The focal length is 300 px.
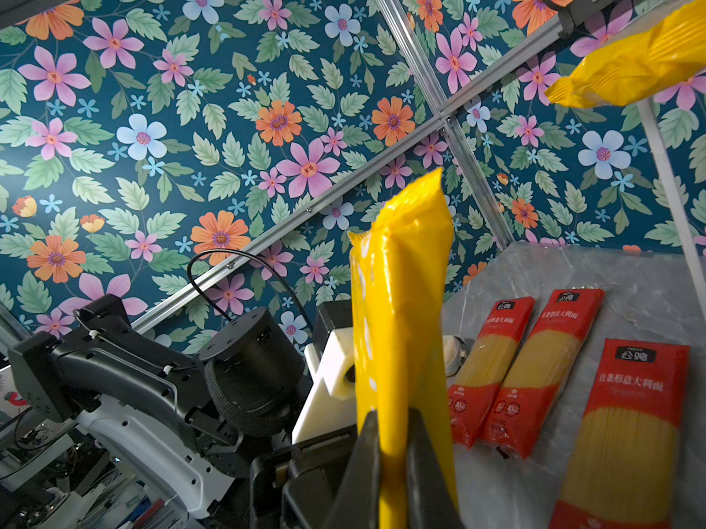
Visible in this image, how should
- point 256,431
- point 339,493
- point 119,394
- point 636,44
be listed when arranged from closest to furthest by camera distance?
point 339,493
point 636,44
point 256,431
point 119,394

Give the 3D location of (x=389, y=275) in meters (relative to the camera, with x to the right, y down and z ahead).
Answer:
(0.010, 0.003, 0.079)

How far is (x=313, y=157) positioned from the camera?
2.425ft

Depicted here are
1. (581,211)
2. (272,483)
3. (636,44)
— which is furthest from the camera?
(581,211)

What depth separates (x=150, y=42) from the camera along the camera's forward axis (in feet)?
2.142

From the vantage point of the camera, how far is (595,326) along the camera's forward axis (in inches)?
16.77

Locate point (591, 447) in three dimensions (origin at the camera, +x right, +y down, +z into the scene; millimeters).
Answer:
(256, 185, 293)

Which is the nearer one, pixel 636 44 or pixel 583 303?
pixel 636 44

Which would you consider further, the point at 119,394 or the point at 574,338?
the point at 574,338

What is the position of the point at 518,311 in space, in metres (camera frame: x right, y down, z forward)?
(0.310, 0.082, 0.520)

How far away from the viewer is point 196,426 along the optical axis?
29.1cm

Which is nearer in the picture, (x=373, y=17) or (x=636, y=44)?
(x=636, y=44)

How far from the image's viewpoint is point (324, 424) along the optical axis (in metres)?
0.189

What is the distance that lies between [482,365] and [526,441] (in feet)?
0.445

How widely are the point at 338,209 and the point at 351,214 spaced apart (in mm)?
35

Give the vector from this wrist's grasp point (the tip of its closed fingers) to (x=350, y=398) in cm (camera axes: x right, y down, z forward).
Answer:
(-1.2, 2.9, 8.8)

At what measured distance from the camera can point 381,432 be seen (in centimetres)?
7.8

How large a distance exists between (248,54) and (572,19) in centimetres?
63.5

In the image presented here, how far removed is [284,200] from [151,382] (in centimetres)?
49.4

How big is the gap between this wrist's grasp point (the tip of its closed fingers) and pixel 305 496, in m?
0.078

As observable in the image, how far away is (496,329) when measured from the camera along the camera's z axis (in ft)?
1.695

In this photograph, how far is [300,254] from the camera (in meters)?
0.765

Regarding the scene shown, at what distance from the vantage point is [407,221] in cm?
8.1

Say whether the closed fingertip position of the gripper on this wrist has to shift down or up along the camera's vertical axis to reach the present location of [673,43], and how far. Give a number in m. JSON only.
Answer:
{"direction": "up", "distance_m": 0.129}

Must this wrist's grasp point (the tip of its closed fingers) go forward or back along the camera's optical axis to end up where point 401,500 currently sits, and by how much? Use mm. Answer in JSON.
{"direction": "back", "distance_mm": 29}

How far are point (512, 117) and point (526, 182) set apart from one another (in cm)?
15.5

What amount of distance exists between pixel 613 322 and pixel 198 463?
618mm
